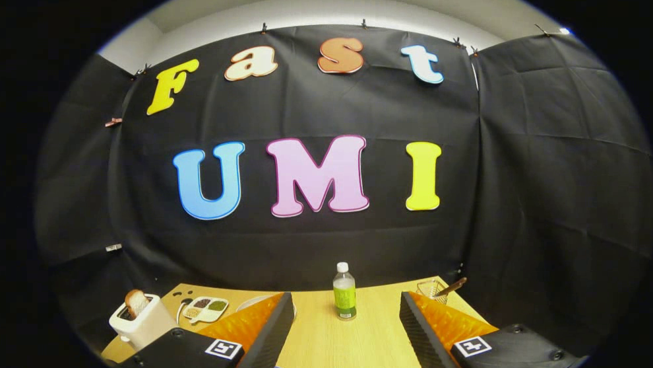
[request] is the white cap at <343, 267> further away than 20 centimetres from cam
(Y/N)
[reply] Y.
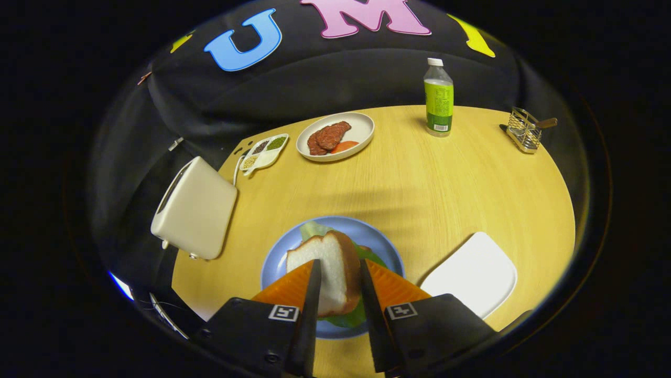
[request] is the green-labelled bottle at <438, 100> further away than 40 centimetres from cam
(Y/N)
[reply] N.
